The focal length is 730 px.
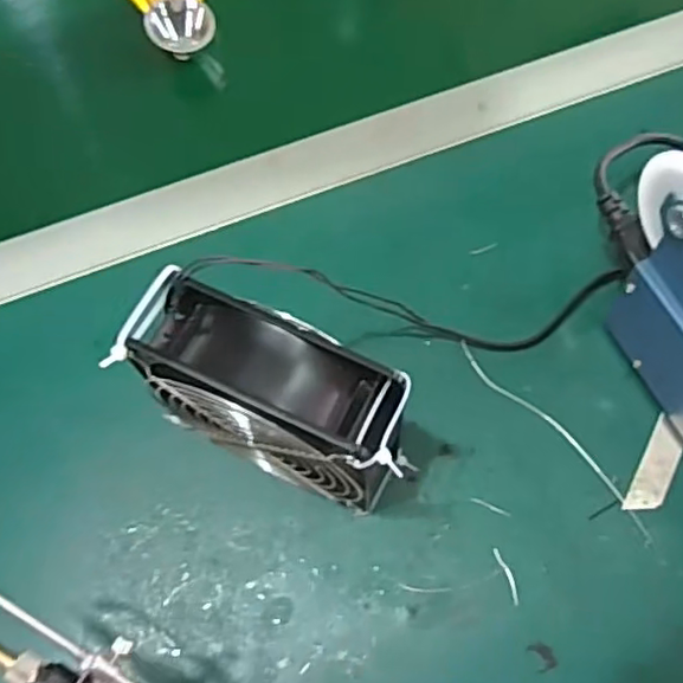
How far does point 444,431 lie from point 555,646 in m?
0.126

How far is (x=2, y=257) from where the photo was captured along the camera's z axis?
464 millimetres

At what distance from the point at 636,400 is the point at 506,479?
89 millimetres

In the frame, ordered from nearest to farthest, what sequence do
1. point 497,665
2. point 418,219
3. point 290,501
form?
1. point 497,665
2. point 290,501
3. point 418,219

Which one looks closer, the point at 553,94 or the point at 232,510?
the point at 232,510

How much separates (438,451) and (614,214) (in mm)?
162

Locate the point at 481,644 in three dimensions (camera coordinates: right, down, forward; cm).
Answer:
(7.2, 15.5, 36.1)

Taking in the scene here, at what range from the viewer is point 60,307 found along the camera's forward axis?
0.458 meters

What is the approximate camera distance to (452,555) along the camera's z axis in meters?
0.381

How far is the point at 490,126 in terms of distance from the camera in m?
0.487

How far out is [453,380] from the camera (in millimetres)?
420

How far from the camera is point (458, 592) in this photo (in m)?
0.373

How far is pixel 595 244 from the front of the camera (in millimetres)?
437

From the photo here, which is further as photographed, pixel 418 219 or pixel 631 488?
pixel 418 219

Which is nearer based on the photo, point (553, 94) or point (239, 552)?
point (239, 552)

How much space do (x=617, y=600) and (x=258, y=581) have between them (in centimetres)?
18.8

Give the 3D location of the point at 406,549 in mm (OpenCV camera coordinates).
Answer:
(35, 112, 383)

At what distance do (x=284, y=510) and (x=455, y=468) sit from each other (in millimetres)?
96

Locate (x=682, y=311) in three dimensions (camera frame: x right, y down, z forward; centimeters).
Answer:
(16.9, -1.4, 35.5)

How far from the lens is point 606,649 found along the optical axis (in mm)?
357

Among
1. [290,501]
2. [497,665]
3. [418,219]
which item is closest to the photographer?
[497,665]

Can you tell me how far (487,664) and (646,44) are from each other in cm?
41.4

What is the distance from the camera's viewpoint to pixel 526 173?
18.44 inches
